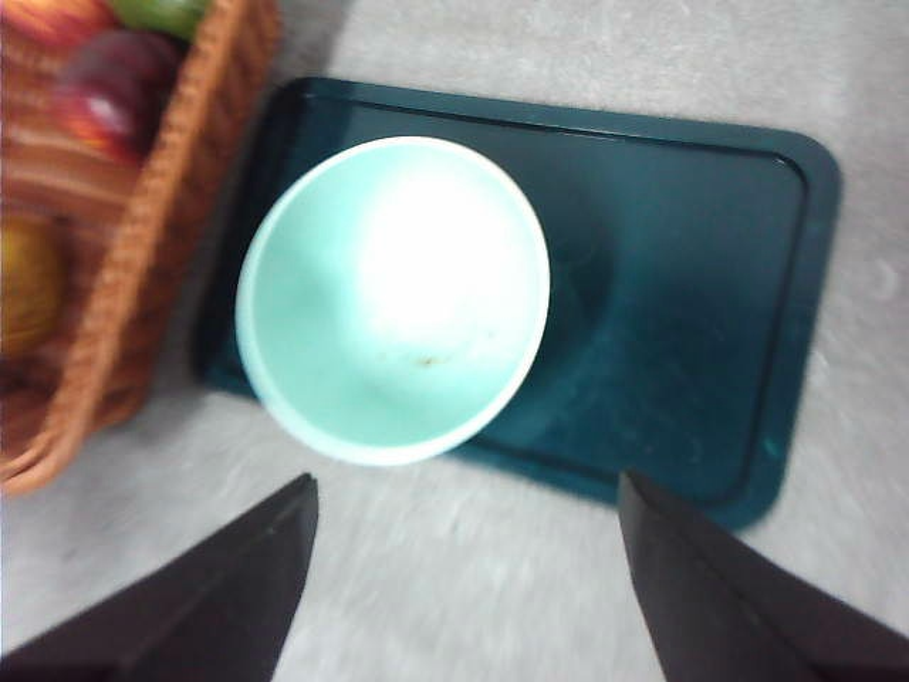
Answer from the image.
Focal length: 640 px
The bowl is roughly 11.8 cm across.
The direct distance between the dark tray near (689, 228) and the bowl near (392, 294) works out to 13.1 cm.
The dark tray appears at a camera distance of 26.4 cm.
